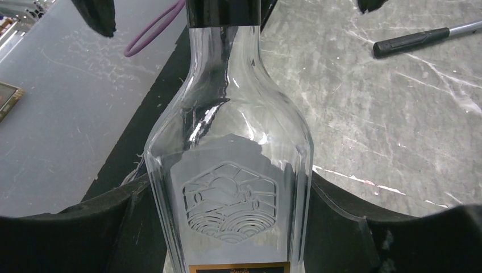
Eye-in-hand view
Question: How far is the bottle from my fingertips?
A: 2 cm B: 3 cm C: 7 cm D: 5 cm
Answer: C

